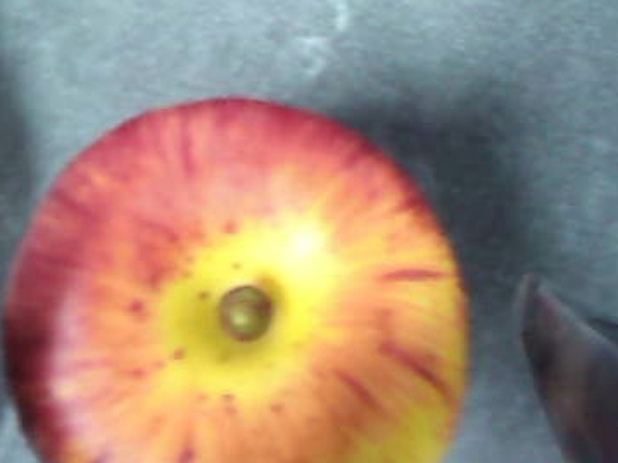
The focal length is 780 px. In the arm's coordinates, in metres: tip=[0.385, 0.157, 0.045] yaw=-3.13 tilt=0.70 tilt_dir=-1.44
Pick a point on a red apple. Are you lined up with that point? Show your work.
Red apple: at (235, 325)
Spot straight below the gripper: (256, 298)
Gap right in the image ~ 0.001 m
Gap up in the image ~ -0.008 m
Image right, in the arm's axes = (cos(yaw), sin(yaw)) = (cos(-3.13), sin(-3.13)) = (-1.000, -0.012)
Image up, in the arm's axes = (-sin(yaw), cos(yaw)) = (0.012, -1.000)
Move = gap right * image right + gap up * image up = 0.001 * (-1.000, -0.012) + (-0.008) * (0.012, -1.000) = (-0.001, 0.008) m
Target = tip + move = (0.385, 0.157) + (-0.001, 0.008) = (0.384, 0.165) m
Distance to move = sqrt((-0.001)**2 + 0.008**2) = 0.008 m
Lined up (within 0.02 m)? 0.008 < 0.02, so yes
